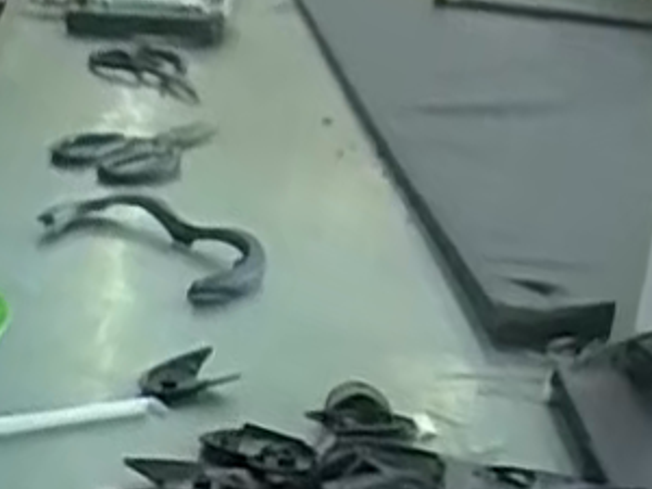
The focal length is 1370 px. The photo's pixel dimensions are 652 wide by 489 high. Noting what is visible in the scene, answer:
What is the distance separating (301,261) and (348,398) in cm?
27.9

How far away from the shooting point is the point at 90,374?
0.943 metres

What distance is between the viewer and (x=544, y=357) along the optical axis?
92.2 cm

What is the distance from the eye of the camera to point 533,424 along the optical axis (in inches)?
32.16

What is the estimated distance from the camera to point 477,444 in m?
0.795

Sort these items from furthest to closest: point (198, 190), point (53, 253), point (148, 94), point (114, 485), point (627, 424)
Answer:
point (148, 94)
point (198, 190)
point (53, 253)
point (627, 424)
point (114, 485)

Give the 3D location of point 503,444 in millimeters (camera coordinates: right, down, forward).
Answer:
(101, 114, 783)

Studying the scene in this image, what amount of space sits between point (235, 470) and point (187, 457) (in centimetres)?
3.2

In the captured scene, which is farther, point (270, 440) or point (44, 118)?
point (44, 118)

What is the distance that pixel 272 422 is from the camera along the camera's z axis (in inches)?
30.87

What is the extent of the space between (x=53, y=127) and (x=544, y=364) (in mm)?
542

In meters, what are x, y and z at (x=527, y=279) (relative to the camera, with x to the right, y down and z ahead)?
(0.144, 0.025, 0.990)

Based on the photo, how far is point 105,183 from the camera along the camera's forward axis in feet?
3.562

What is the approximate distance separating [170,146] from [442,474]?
0.536 metres

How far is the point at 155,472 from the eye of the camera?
71.9cm

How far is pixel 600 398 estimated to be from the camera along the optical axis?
0.833m

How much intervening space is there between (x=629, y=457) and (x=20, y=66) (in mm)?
829

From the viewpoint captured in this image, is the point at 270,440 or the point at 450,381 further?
the point at 450,381

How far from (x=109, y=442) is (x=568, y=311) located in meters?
0.342

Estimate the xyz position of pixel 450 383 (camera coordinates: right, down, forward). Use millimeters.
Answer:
(78, 87, 861)

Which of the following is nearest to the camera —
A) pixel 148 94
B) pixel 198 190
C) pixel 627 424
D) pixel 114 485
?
pixel 114 485

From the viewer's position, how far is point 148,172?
1157 millimetres

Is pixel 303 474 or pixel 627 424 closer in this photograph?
pixel 303 474
